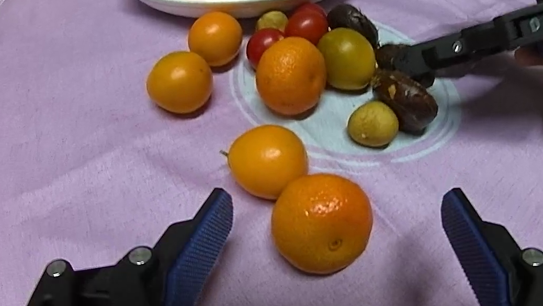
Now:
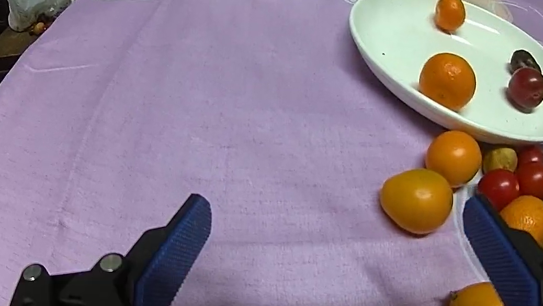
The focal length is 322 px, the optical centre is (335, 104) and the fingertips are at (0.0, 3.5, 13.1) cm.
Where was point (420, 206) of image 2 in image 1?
[177, 84]
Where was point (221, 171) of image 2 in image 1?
[33, 132]
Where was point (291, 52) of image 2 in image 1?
[79, 19]
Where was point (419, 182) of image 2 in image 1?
[173, 64]
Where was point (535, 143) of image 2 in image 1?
out of view
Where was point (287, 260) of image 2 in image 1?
[86, 175]
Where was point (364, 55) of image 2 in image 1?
out of view
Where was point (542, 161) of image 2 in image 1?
[316, 12]
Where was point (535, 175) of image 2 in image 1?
[303, 22]
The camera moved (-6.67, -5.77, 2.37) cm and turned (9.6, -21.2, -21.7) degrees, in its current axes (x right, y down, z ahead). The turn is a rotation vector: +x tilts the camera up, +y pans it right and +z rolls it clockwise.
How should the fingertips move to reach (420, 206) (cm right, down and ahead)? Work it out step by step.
Match in image 1: (177, 84)
Lens distortion: too large to triangulate
Depth by eye ≈ 16.1 cm
Right of the camera ≈ 4.5 cm
Down from the camera ≈ 5.4 cm
From the fingertips = (right, down, depth) - fingertips = (4.5, 5.4, 16.1) - (0.0, 3.5, 13.1) = (4.5, 1.9, 3.0) cm
Between the fingers? no
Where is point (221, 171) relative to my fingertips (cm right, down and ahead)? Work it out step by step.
Match in image 1: (33, 132)
Lens distortion: too large to triangulate
Depth by eye ≈ 18.3 cm
Right of the camera ≈ -6.9 cm
Down from the camera ≈ 4.0 cm
From the fingertips = (right, down, depth) - fingertips = (-6.9, 4.0, 18.3) - (0.0, 3.5, 13.1) = (-6.9, 0.5, 5.2) cm
Between the fingers? no
